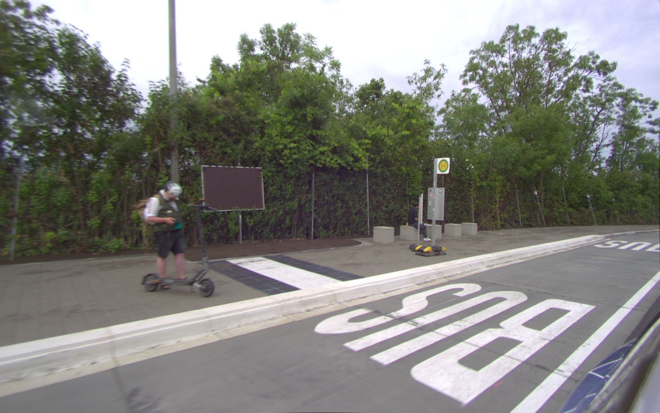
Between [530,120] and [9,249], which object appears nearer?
[9,249]

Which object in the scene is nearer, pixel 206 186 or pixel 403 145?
pixel 206 186

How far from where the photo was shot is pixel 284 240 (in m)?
10.8

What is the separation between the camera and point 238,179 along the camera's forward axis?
1008 cm

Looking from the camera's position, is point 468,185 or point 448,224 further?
point 468,185

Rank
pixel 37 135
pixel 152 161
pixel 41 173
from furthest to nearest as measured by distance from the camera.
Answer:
pixel 152 161, pixel 37 135, pixel 41 173

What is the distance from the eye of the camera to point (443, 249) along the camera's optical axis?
9.39 metres

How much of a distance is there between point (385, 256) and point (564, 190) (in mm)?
23678

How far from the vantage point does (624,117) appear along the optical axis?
2839cm

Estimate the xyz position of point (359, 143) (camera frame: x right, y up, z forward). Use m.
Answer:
(1.31, 2.18, 13.07)

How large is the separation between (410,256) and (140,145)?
7.72 metres

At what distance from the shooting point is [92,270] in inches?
247

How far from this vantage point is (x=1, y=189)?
7.31 metres

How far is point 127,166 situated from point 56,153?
2.26 meters

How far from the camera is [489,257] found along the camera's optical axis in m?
8.75

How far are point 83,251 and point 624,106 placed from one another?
36702 millimetres

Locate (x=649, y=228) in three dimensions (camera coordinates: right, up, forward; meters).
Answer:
(20.01, -1.53, 21.07)

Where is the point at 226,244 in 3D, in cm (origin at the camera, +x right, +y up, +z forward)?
(-276, -113, 950)

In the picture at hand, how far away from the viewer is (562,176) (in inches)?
1167

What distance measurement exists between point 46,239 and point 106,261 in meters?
1.49

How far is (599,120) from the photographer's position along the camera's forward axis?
29.2 meters

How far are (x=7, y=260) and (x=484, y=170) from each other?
18582 mm

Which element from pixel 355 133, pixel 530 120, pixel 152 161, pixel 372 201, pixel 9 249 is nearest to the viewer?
pixel 9 249
